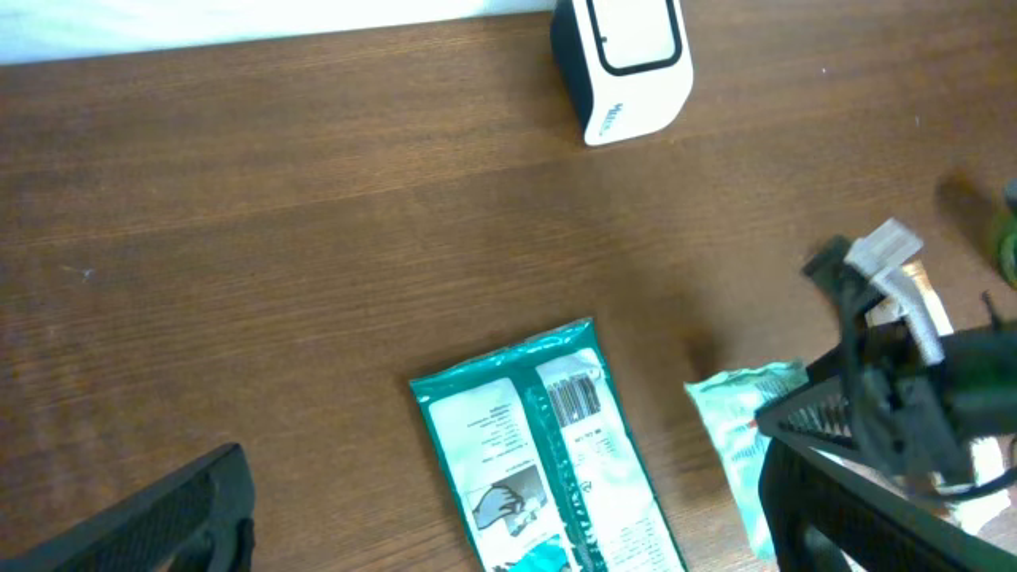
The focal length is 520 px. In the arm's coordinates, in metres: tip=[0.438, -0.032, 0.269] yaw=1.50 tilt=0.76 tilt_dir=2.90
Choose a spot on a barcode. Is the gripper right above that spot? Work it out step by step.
Barcode: at (574, 394)
Spot straight below the gripper: (444, 448)
Error right in the picture ~ 0.091 m
Error up in the picture ~ 0.038 m
Picture right, in the arm's axes = (cos(yaw), sin(yaw)) = (cos(1.50), sin(1.50)) = (0.071, 0.997)
Picture up, in the arm's axes = (-sin(yaw), cos(yaw)) = (-0.997, 0.071)
Move = error right * picture right + error up * picture up = 0.091 * (0.071, 0.997) + 0.038 * (-0.997, 0.071) = (-0.031, 0.093) m
Target = tip + move = (0.438, -0.032) + (-0.031, 0.093) = (0.407, 0.061) m
Distance to move = sqrt((-0.031)**2 + 0.093**2) = 0.098 m
Lined up (within 0.02 m)? 0.098 >= 0.02, so no
